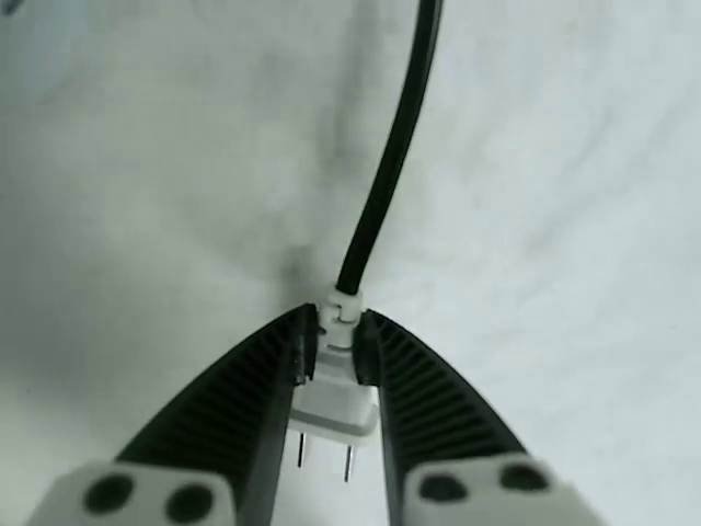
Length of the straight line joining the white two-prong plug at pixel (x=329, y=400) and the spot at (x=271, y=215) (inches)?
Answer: Close to 2.0 in.
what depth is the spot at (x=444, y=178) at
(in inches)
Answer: The camera is 4.5 in from the spot at (x=444, y=178).
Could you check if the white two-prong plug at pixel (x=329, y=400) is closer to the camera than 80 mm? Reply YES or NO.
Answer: NO
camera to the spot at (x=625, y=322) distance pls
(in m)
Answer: It's 0.131 m away.
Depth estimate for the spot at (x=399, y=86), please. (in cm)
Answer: Approximately 10.5 cm.
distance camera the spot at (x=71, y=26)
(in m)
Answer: Looks like 0.101 m.
